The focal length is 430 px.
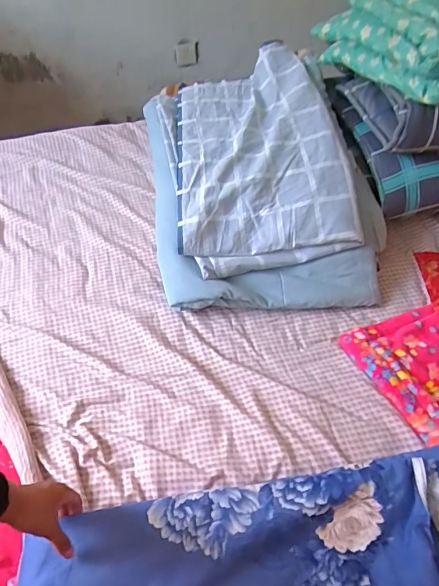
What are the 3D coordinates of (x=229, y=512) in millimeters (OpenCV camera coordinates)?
(14, 309, 605)

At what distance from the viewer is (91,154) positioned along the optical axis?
1132 mm

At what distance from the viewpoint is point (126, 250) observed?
3.110 feet

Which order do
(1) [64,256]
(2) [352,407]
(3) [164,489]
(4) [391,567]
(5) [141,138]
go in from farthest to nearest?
1. (5) [141,138]
2. (1) [64,256]
3. (2) [352,407]
4. (3) [164,489]
5. (4) [391,567]

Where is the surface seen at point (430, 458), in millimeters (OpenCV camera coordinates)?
(314, 247, 640)

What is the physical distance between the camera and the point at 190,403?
2.418ft

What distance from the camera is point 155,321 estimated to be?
83.7 cm

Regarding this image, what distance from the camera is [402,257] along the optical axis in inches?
36.50

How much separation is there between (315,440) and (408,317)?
1.028ft

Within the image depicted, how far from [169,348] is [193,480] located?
23.7 cm

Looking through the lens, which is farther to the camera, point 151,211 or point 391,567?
point 151,211

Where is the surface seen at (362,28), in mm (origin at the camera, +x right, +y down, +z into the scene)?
(288, -531, 865)

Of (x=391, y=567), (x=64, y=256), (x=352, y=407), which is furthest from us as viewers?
(x=64, y=256)

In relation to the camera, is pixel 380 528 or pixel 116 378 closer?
pixel 380 528

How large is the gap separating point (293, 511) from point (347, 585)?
0.348ft

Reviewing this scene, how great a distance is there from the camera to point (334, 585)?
558 mm

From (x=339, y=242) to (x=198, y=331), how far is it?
318 millimetres

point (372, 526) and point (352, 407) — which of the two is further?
point (352, 407)

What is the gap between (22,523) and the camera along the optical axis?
50.4 cm

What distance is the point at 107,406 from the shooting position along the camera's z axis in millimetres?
746

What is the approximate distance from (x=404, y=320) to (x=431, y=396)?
0.16m

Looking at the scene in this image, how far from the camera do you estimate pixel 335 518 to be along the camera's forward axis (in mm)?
605

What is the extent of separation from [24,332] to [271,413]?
486 mm
